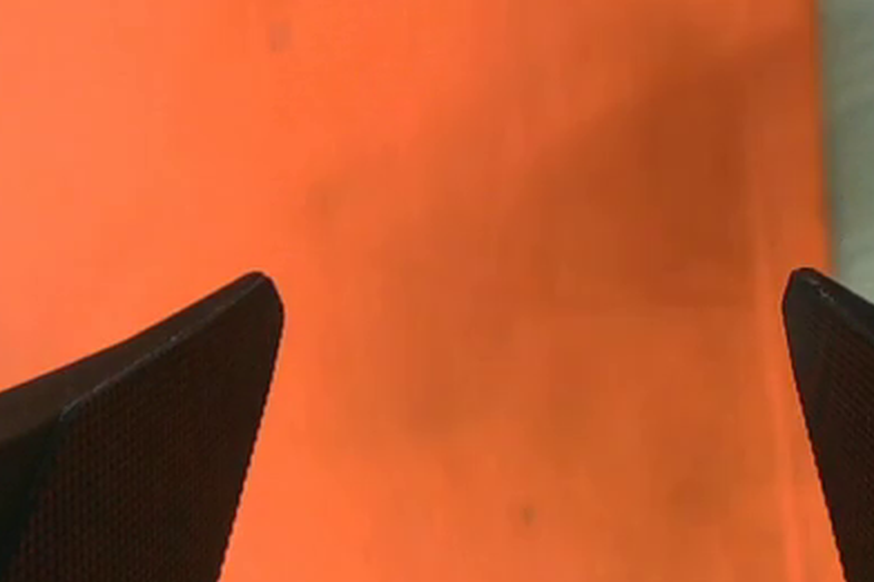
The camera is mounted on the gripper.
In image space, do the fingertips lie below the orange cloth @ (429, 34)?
yes

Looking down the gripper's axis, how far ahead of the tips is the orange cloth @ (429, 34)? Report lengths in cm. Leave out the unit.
11.0

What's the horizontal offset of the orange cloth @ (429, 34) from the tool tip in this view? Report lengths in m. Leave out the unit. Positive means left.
0.031

